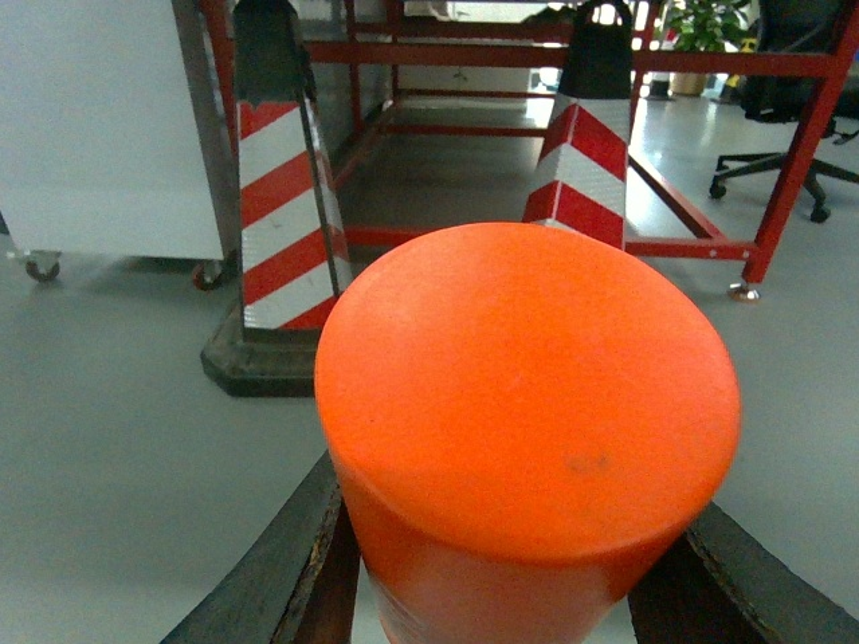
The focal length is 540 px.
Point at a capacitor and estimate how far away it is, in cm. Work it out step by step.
Position in the image: (526, 389)
Edges: (324, 433), (740, 433)
Apparent size = 740 - 324 = 416 px
Physical size ≈ 4.8 cm
Depth = focal length × physical size / apparent size = 540 × 4.8 / 416 = 6.2 cm
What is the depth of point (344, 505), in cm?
7.5
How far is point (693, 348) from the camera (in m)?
0.064
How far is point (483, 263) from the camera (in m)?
0.067
